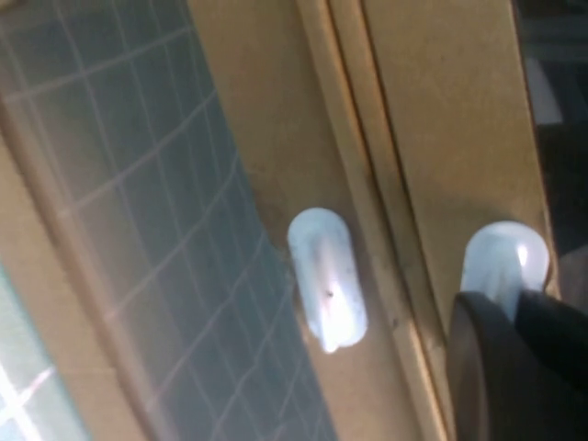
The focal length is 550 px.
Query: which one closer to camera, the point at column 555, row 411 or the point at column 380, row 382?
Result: The point at column 555, row 411 sits closer.
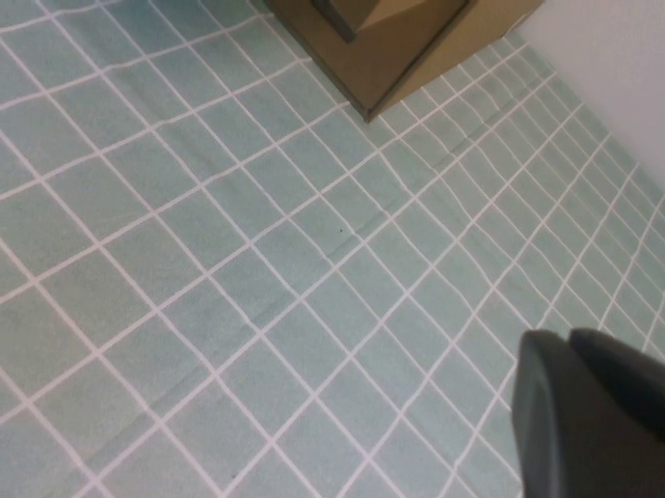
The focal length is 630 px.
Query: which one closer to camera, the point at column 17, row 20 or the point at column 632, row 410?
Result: The point at column 632, row 410 sits closer.
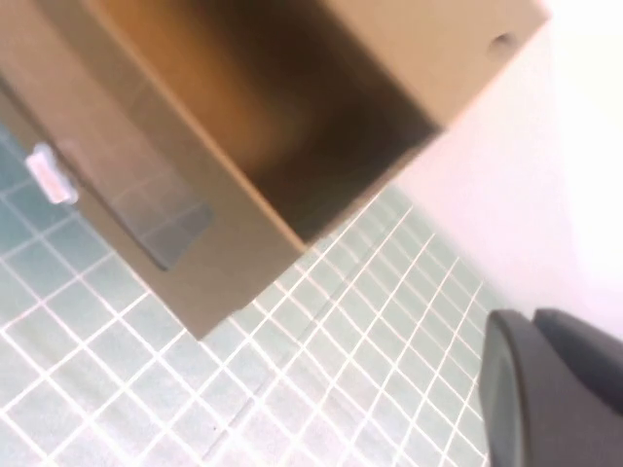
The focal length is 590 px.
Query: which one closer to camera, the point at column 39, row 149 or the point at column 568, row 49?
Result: The point at column 39, row 149 sits closer.
